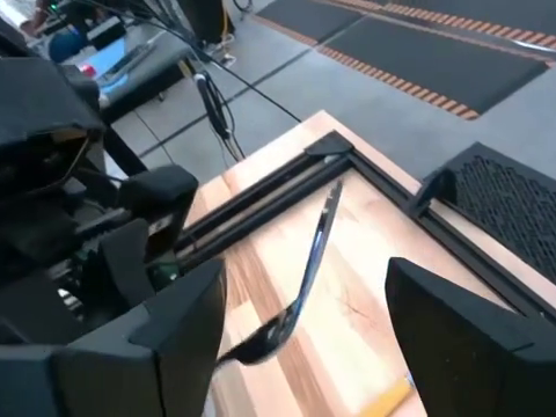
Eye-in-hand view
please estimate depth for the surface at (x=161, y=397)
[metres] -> It's 0.060 m away.
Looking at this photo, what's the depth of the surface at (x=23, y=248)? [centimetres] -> Looks like 14.1 cm.
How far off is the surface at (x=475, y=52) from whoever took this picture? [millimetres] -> About 2008 mm.
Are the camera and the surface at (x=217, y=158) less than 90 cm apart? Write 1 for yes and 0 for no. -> 0
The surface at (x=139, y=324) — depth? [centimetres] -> 6.6 cm or so.
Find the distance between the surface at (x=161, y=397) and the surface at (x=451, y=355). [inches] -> They're about 2.2 in apart.
